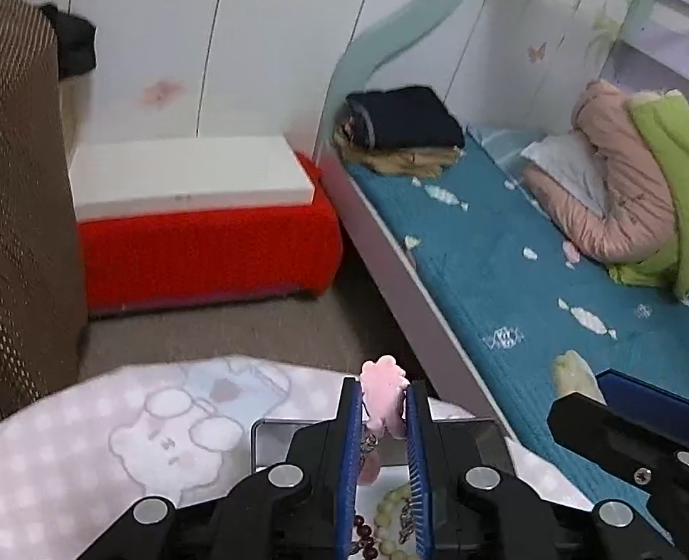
(1) Where along the depth axis is pixel (328,223), counting from the camera, in cm?
Solution: 113.6
(2) what depth is pixel (344,293) at
I need it in cm.
Solution: 141.2
(3) Is pixel (642,48) more in the foreground than pixel (182,95)?
Solution: no
(4) Give me the depth of pixel (259,345). I need it in cm.
Solution: 119.2
(5) what is distance of pixel (395,34) to the camera
I need it in cm.
Solution: 113.9
(6) Distance from camera to pixel (615,300): does it exceed 40 cm?
Solution: yes
(7) How far is pixel (259,345) to pixel (615,300), in cm?
Solution: 98.1
